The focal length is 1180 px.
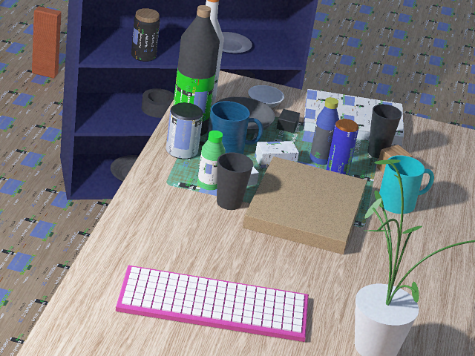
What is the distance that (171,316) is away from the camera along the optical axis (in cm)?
220.6

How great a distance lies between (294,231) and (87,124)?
157.0 centimetres

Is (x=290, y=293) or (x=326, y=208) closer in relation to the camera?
(x=290, y=293)

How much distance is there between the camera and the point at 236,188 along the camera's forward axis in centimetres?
250.0

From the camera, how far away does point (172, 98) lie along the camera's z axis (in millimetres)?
3991

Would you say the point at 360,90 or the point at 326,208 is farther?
the point at 360,90

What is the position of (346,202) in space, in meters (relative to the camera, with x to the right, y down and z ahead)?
(0.236, 0.054, 2.557)

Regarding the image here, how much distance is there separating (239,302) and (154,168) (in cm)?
49.3

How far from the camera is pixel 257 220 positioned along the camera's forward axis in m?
2.47

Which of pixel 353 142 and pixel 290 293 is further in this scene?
pixel 353 142

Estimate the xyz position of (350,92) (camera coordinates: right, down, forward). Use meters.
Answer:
(0.463, -0.350, 4.841)

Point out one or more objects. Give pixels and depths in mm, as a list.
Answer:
- can (342, 146): 2641 mm
- bottle (210, 160): 2548 mm

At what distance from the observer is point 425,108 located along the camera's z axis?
15.773 ft

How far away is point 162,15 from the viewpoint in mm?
3938

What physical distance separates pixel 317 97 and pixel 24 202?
1356 millimetres

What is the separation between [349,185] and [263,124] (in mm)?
322

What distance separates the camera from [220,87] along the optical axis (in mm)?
2977

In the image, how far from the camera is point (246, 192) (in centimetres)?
260.1
